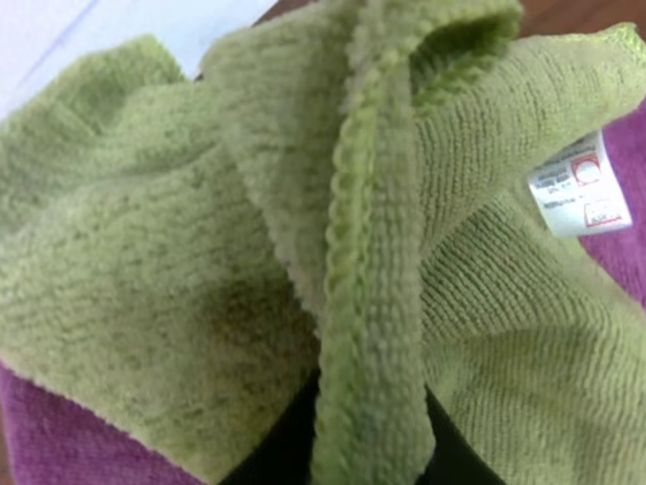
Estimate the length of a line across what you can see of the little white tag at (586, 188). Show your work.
Actual size ≈ 1.9 cm
Opposite edges: (539, 205), (615, 178)
Apparent size = √((615 − 539)² + (205 − 178)²) = 81 px
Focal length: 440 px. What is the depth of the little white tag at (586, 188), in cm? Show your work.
Distance = focal length × actual size / apparent size = 440 × 1.9 / 81 = 10.3 cm
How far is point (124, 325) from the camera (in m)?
0.084
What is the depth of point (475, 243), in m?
0.104
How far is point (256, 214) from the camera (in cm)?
8.0
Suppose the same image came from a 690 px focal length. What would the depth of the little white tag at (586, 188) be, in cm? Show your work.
Distance = focal length × actual size / apparent size = 690 × 1.9 / 81 = 16.2 cm
